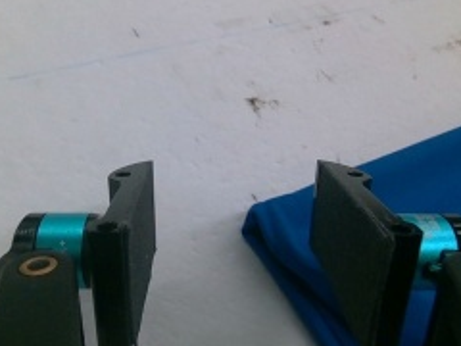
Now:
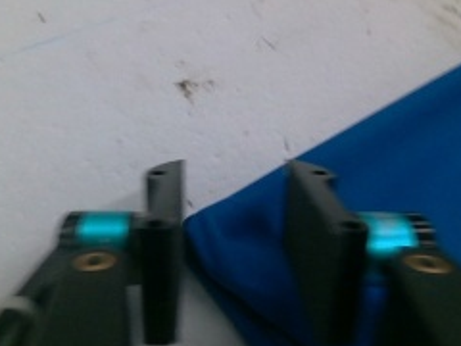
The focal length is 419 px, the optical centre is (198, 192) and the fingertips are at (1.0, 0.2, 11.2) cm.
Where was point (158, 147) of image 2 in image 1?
[229, 148]
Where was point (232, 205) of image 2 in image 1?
[294, 200]
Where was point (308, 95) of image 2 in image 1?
[359, 122]
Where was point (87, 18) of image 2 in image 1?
[174, 37]
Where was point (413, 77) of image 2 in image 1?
[454, 119]
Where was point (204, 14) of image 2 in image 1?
[272, 45]
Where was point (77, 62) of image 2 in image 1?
[164, 72]
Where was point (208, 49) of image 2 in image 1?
[274, 74]
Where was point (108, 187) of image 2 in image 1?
[186, 175]
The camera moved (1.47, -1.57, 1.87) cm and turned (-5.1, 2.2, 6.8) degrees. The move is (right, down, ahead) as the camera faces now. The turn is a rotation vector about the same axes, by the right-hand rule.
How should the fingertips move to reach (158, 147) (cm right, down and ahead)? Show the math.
Match in image 1: (229, 148)
Lens distortion: small
Corrected for the turn = (229, 148) rotated by (5.1, -2.2, -6.8) degrees = (205, 108)
Shift in x = 205 − 158 = 47 px
Pixels from centre = 205 − 198 = 7 px
Depth = (focal length × move right − pixels from centre × move ahead) / shift = (419 × 1.47 − 7 × 1.87) / 47 = (615.93 − 13.09) / 47 = 602.84 / 47 = 12.8 cm
Right of the camera = (x − centre x) × depth / focal length = (158 − 198) × 12.8 / 419 = -1.2 cm
Down from the camera = (y − centre y) × depth / focal length = (147 − 192) × 12.8 / 419 = -1.4 cm
Offset = (right, down, depth) − fingertips = (-1.2, -1.4, 12.8) − (1.0, 0.2, 11.2) = (-2.2, -1.6, 1.6) cm
Would closing now pinch that exact spot? no
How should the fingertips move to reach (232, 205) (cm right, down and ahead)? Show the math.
Match in image 1: (294, 200)
Lens distortion: small
Corrected for the turn = (294, 200) rotated by (5.1, -2.2, -6.8) degrees = (276, 152)
Shift in y = 152 − 205 = -53 px
Pixels from centre = 152 − 192 = -40 px
Depth = (focal length × move down − pixels from centre × move ahead) / shift = (419 × (-1.57) − (-40) × 1.87) / (-53) = (-657.83 − (-74.8)) / (-53) = -583.03 / (-53) = 11.0 cm
Right of the camera = (x − centre x) × depth / focal length = (232 − 198) × 11.0 / 419 = 0.9 cm
Down from the camera = (y − centre y) × depth / focal length = (205 − 192) × 11.0 / 419 = 0.3 cm
Offset = (right, down, depth) − fingertips = (0.9, 0.3, 11.0) − (1.0, 0.2, 11.2) = (-0.1, 0.1, -0.2) cm
Would closing now pinch that exact spot? yes
